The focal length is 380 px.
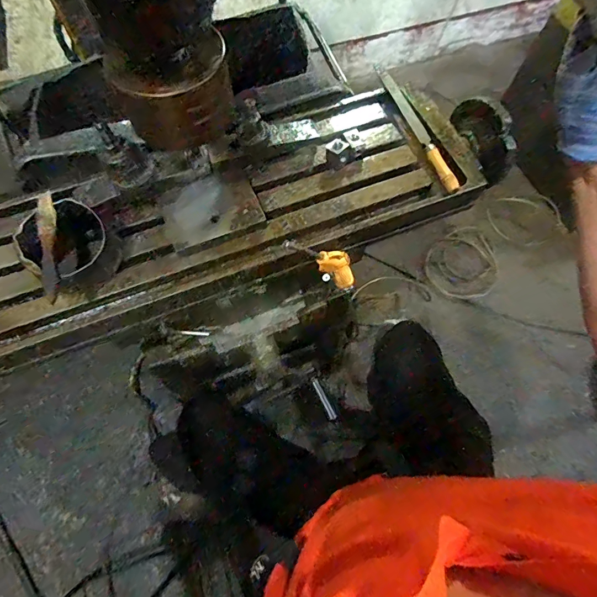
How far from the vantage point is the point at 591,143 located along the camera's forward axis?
10.19 inches

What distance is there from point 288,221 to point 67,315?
316 millimetres

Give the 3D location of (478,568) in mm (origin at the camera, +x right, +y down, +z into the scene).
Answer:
(101, 152, 219)

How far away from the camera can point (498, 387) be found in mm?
1346

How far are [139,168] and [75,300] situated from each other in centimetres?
19.4

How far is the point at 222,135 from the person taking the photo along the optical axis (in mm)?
535

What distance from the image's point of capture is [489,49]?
1958 millimetres

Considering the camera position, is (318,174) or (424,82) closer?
(318,174)

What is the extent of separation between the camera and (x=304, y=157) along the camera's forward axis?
1.885 ft

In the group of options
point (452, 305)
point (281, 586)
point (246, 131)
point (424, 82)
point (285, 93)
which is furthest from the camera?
point (424, 82)

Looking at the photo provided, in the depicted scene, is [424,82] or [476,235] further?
[424,82]

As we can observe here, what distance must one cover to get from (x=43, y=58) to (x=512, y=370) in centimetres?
204.3

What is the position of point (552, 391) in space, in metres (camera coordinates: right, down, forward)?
(0.869, 0.317, 1.332)

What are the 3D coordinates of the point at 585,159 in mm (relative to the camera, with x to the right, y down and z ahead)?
(198, -96, 268)

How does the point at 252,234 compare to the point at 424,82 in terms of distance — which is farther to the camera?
the point at 424,82

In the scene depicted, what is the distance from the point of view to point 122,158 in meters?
0.494

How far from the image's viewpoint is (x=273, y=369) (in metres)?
0.658

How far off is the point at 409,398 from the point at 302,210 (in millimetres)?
401

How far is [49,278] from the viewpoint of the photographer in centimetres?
45.3

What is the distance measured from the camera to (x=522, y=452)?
1271 mm

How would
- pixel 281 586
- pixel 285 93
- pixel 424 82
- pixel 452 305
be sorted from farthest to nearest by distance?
pixel 424 82
pixel 452 305
pixel 285 93
pixel 281 586

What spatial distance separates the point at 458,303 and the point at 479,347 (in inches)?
6.77

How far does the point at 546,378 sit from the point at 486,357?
0.674 ft
